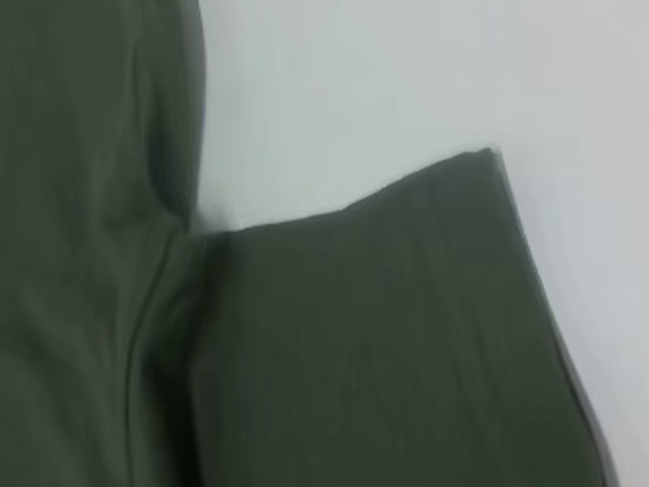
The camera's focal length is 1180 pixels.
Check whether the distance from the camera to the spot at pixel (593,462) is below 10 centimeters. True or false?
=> False.
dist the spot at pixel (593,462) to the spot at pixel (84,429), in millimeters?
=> Around 114 millimeters.
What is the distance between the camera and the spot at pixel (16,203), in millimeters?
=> Somewhere near 309 millimeters.
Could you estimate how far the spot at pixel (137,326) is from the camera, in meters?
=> That's 0.252 meters.
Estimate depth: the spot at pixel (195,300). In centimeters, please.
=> Close to 25.9 centimeters.
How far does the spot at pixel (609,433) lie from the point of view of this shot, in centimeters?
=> It's roughly 21.8 centimeters from the lens.
